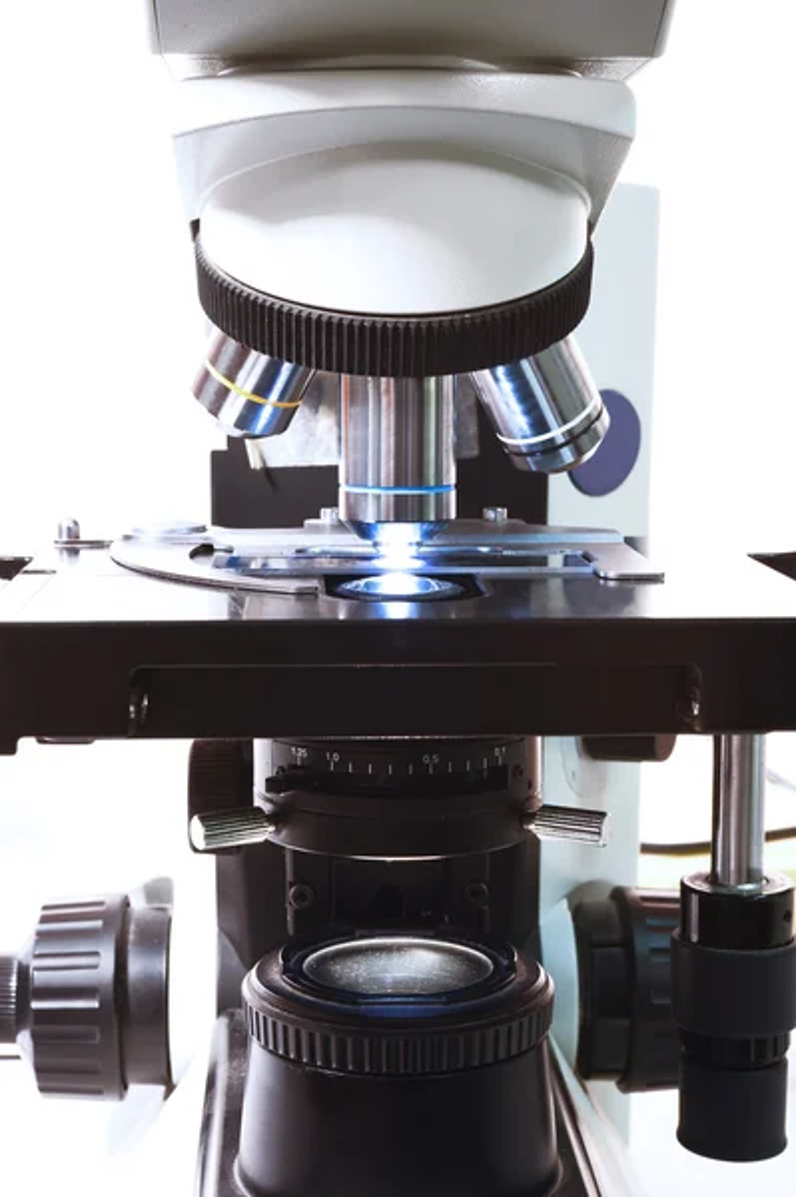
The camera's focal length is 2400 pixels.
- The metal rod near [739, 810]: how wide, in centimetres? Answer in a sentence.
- The estimated width of the metal rod near [739, 810] is 1.1 centimetres.
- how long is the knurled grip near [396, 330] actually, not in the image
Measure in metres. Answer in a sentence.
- The true length of the knurled grip near [396, 330], not its pixel size, is 0.070 metres.
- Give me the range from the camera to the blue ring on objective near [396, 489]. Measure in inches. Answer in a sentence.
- The range from the camera to the blue ring on objective near [396, 489] is 20.3 inches.
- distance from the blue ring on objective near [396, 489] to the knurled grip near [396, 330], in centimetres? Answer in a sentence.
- The 3D distance between the blue ring on objective near [396, 489] and the knurled grip near [396, 330] comes to 5.6 centimetres.
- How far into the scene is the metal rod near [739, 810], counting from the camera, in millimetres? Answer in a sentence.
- The camera sees the metal rod near [739, 810] at a depth of 519 millimetres.
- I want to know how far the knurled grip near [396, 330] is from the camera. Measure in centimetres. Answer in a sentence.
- The camera is separated from the knurled grip near [396, 330] by 46.7 centimetres.
